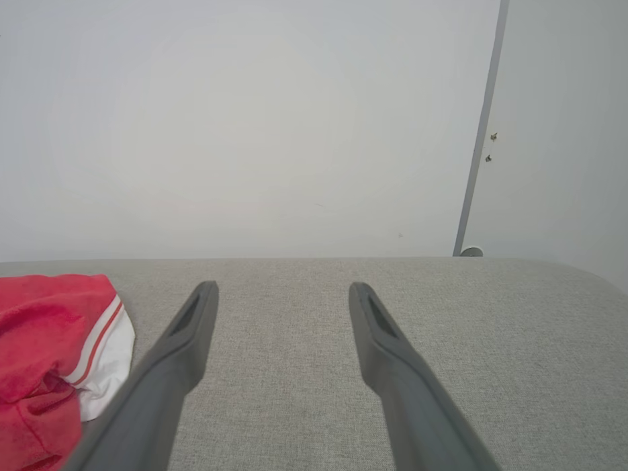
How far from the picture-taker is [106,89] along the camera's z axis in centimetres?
50.7

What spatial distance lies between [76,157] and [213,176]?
0.254m

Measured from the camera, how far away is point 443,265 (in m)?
0.449

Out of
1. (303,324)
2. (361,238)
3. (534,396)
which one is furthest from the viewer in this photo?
(361,238)

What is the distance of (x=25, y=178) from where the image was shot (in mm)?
568

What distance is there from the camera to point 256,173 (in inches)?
22.71

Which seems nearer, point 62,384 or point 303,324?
point 62,384

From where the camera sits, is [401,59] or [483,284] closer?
[483,284]

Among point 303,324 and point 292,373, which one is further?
point 303,324

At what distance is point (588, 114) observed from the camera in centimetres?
60.9

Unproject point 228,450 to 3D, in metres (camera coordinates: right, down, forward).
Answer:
(-0.059, 0.149, 0.224)

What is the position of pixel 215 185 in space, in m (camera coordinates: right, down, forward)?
(-0.177, -0.089, 0.585)

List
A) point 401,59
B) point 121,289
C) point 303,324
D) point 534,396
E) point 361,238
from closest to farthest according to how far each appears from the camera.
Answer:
point 534,396 < point 303,324 < point 121,289 < point 401,59 < point 361,238

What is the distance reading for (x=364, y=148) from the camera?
56.3 centimetres

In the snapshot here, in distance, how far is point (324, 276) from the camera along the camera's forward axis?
0.420m

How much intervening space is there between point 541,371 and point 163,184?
581mm

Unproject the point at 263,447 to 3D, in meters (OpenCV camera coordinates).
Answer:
(-0.035, 0.146, 0.227)

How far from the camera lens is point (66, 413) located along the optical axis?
0.214 metres

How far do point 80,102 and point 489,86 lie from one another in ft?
2.181

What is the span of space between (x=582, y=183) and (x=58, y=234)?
40.29 inches

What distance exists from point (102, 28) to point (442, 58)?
1.695 ft

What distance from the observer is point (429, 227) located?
625mm

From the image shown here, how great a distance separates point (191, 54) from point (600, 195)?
777mm
